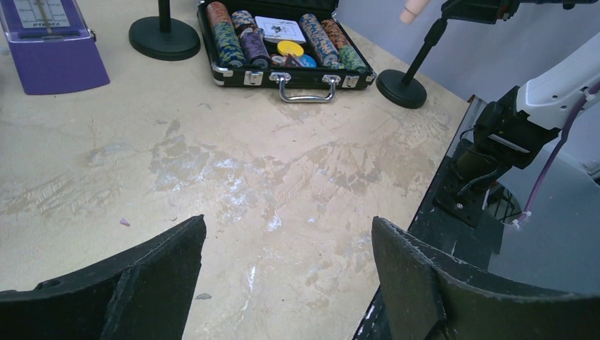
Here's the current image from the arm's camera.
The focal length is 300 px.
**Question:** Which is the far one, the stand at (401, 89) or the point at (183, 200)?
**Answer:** The stand at (401, 89).

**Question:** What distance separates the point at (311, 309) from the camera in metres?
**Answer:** 0.313 meters.

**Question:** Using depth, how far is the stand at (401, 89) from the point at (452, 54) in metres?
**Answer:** 0.193 meters.

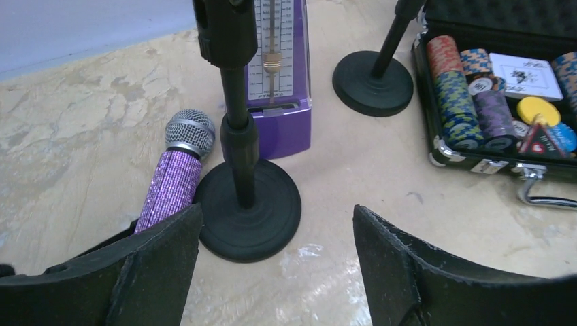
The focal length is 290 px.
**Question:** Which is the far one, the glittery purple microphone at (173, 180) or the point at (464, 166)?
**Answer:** The point at (464, 166).

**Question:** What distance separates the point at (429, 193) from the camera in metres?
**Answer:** 0.328 meters.

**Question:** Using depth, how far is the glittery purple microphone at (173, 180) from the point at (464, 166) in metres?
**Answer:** 0.309 meters.

